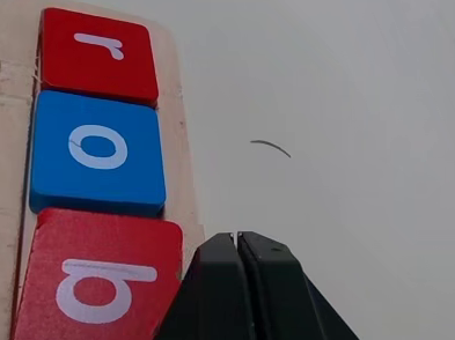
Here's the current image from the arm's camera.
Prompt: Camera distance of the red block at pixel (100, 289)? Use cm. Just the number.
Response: 9.0

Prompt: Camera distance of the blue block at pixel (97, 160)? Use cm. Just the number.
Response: 10.3

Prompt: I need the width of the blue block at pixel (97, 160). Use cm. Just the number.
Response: 3.0

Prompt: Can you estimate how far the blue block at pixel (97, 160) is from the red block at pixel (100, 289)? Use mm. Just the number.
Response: 30

